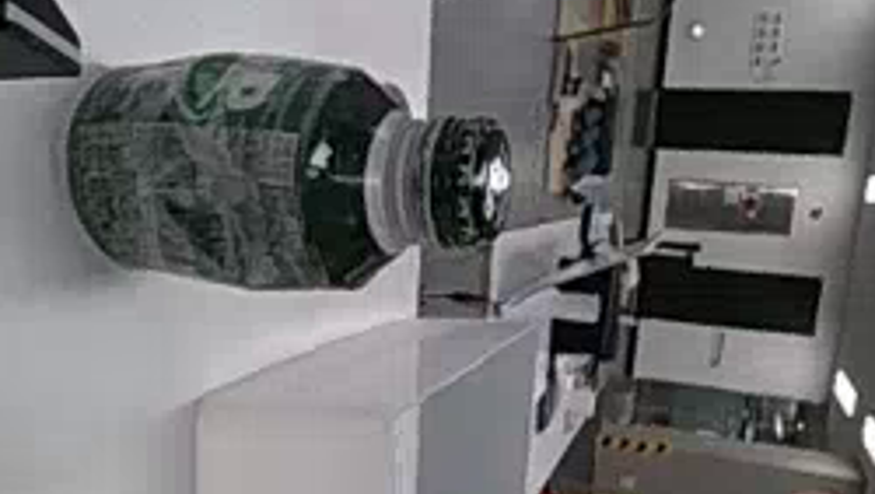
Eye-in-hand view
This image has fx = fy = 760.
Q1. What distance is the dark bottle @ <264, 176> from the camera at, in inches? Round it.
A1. 8 inches

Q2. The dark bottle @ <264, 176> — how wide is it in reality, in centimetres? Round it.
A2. 6 centimetres

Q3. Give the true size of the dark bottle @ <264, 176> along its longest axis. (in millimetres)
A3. 130 millimetres

